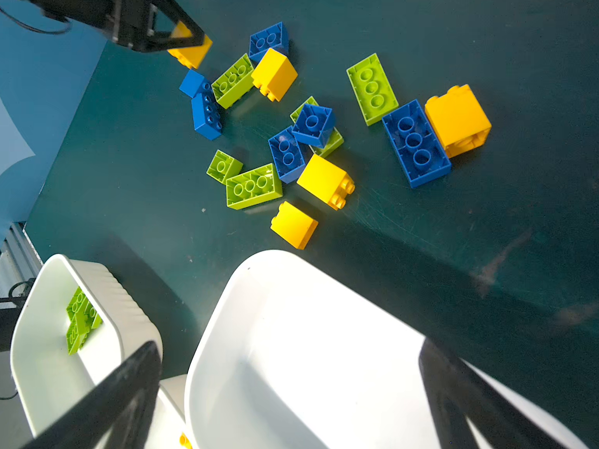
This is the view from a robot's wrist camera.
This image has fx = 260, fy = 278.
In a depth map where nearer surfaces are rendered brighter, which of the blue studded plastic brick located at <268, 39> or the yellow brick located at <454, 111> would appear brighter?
the yellow brick
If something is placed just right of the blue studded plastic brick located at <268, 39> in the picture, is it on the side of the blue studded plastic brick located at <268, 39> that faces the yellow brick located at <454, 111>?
yes
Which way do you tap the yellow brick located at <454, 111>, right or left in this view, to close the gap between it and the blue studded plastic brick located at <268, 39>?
left
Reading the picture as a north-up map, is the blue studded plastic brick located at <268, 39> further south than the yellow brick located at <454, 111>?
no
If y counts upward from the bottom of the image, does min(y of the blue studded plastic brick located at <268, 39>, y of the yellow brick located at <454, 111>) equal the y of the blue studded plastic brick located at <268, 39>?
no
